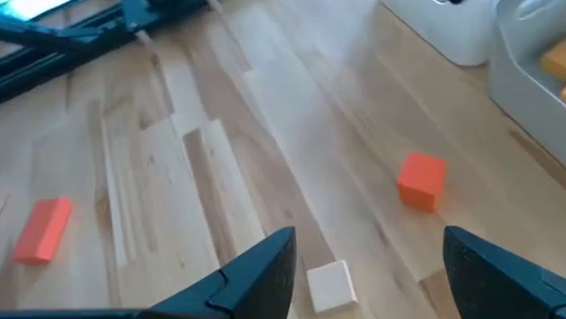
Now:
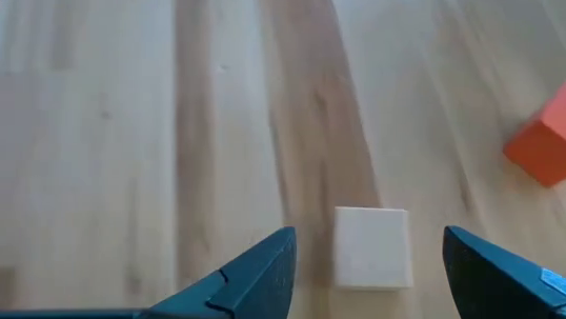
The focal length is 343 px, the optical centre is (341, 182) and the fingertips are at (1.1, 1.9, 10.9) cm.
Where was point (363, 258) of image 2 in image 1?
[326, 293]
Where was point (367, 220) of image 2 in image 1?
[323, 272]
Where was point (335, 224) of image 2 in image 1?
[308, 280]
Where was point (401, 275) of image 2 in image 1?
[349, 297]
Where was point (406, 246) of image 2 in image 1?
[348, 280]
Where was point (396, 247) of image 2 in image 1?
[342, 282]
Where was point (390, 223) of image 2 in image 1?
[337, 270]
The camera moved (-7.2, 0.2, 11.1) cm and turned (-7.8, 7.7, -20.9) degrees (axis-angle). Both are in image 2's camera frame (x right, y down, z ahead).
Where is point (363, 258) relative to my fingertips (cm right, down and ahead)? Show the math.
Same point in image 1: (326, 293)
Lens distortion: small
With the camera's turn undone = (326, 293) rotated by (7.8, -7.7, 20.9) degrees = (251, 225)
Disparity in x = 251 − 363 = -112 px
Pixels from centre = 251 − 341 = -90 px
Depth = (focal length × move right − pixels from centre × move ahead) ÷ disparity = (343 × (-7.2) − (-90) × 11.1) ÷ (-112) = (-2469.6 − (-999)) ÷ (-112) = -1470.6 ÷ (-112) = 13.1 cm
Right of the camera = (x − centre x) × depth ÷ focal length = (363 − 341) × 13.1 ÷ 343 = 0.8 cm
Down from the camera = (y − centre y) × depth ÷ focal length = (258 − 182) × 13.1 ÷ 343 = 2.9 cm
From the fingertips = (right, down, depth) − fingertips = (0.8, 2.9, 13.1) − (1.1, 1.9, 10.9) = (-0.3, 1.0, 2.2) cm
Between the fingers? no
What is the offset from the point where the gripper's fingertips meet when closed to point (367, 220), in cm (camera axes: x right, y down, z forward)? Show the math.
Same point in image 1: (323, 272)
Lens distortion: small
With the camera's turn undone = (323, 272) rotated by (7.8, -7.7, 20.9) degrees = (255, 205)
Disparity in x = 255 − 367 = -112 px
Pixels from centre = 255 − 341 = -86 px
Depth = (focal length × move right − pixels from centre × move ahead) ÷ disparity = (343 × (-7.2) − (-86) × 11.1) ÷ (-112) = (-2469.6 − (-954.6)) ÷ (-112) = -1515 ÷ (-112) = 13.5 cm
Right of the camera = (x − centre x) × depth ÷ focal length = (367 − 341) × 13.5 ÷ 343 = 1.0 cm
Down from the camera = (y − centre y) × depth ÷ focal length = (220 − 182) × 13.5 ÷ 343 = 1.5 cm
From the fingertips = (right, down, depth) − fingertips = (1.0, 1.5, 13.5) − (1.1, 1.9, 10.9) = (-0.1, -0.4, 2.6) cm
Between the fingers? no
